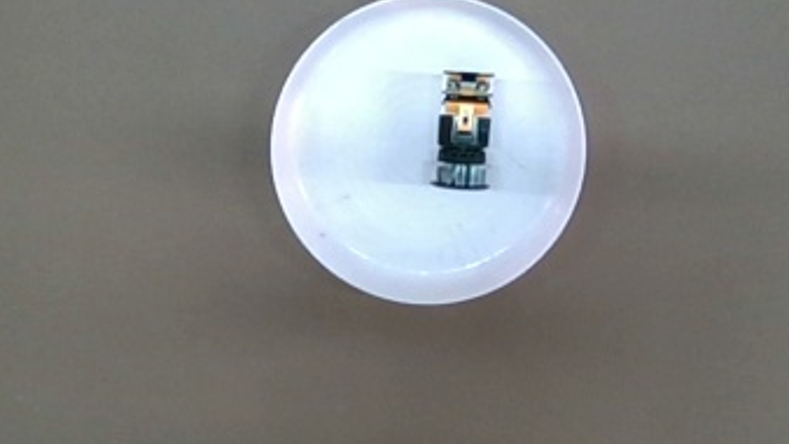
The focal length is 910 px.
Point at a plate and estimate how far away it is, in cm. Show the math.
Pixel: (405, 237)
Endpoints: (271, 148), (584, 148)
Span in pixels = 584 − 271 = 313 px
True span ≈ 18.5 cm
Depth = focal length × true span ÷ span in pixels = 910 × 18.5 ÷ 313 = 53.8 cm
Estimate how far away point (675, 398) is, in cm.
57.6
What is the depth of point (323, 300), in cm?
57.6
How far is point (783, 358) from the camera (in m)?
0.56
